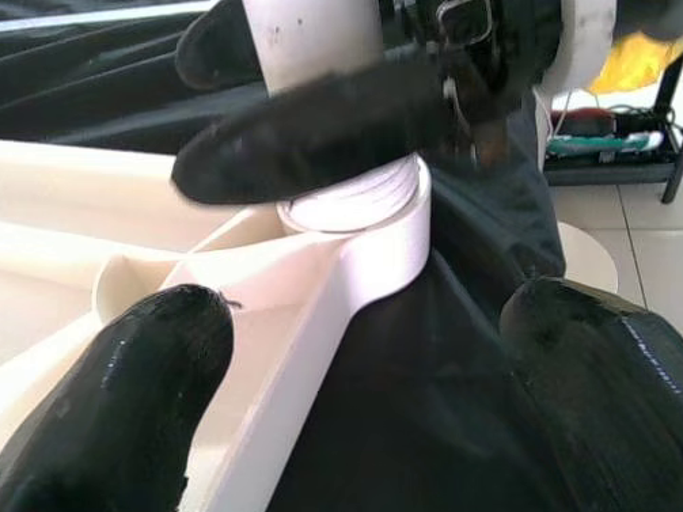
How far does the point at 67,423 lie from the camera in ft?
0.196

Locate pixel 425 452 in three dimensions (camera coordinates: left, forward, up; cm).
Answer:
(-2.6, 16.8, -6.1)

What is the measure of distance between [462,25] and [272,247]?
96 mm

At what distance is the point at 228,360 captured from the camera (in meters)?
0.098

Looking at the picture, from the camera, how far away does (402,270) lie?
206 millimetres

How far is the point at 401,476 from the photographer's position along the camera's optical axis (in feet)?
0.539

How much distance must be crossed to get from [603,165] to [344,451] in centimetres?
97.7

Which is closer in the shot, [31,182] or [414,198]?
[414,198]

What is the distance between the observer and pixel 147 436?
6.5 cm

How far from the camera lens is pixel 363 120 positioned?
0.120 m

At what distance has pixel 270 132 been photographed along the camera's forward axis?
121 mm

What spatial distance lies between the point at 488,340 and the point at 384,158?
0.092 m

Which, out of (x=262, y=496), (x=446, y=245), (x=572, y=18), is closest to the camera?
(x=572, y=18)

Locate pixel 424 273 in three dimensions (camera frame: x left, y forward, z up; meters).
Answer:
(-0.032, 0.217, -0.007)

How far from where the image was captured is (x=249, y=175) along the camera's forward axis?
0.416ft

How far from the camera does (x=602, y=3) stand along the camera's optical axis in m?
0.113

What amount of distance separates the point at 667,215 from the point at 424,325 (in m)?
0.954

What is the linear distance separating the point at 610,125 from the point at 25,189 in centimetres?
96.2

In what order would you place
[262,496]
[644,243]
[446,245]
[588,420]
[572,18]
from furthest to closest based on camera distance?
[644,243], [446,245], [262,496], [572,18], [588,420]

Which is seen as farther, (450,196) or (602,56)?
(450,196)

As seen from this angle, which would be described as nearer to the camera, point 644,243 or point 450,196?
point 450,196

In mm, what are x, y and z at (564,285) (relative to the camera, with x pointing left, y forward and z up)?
(-36, 89, -5)

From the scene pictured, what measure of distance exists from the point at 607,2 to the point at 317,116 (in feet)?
0.202
